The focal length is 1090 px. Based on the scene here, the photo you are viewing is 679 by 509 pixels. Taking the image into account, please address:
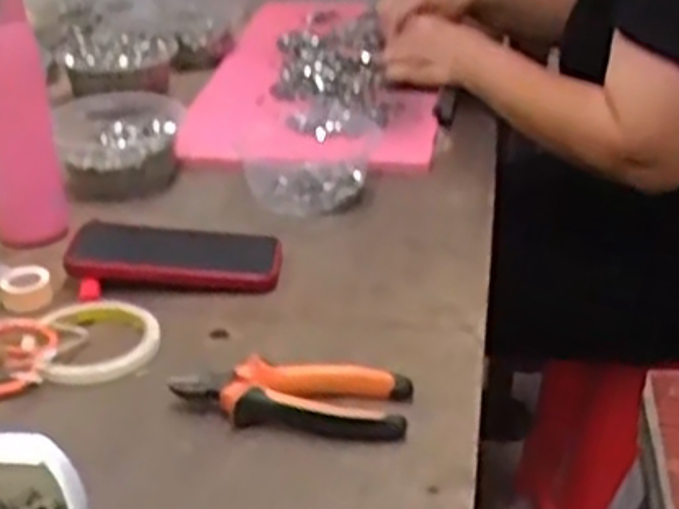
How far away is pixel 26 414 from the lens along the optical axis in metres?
0.717

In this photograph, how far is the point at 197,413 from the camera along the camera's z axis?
68.8 cm

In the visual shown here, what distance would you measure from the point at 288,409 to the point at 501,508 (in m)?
1.129

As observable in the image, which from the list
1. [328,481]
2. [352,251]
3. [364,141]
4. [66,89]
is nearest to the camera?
[328,481]

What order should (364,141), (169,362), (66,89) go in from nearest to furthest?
(169,362) → (364,141) → (66,89)

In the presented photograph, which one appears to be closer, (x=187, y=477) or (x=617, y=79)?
(x=187, y=477)

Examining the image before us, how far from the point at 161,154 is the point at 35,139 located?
0.487 ft

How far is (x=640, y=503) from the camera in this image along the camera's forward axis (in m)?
0.796

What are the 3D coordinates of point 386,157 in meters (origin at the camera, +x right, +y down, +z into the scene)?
(0.046, -0.093, 1.061)

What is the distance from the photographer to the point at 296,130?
3.580ft

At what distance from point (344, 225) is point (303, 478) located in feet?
1.159

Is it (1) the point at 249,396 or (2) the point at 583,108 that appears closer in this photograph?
(1) the point at 249,396

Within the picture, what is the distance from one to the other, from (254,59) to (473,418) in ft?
2.462

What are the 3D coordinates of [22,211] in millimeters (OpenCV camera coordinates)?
(-270, -36, 914)

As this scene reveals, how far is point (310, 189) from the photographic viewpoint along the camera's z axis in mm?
976

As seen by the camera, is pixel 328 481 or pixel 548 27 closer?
pixel 328 481

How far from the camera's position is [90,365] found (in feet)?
2.396

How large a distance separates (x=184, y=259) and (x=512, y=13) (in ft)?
2.554

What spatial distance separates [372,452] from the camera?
2.121ft

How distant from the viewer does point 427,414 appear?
0.681 metres

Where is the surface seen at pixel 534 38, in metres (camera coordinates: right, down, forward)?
(0.271, -0.301, 1.549)

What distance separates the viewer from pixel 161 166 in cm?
99.9

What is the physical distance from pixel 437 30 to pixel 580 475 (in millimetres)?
585
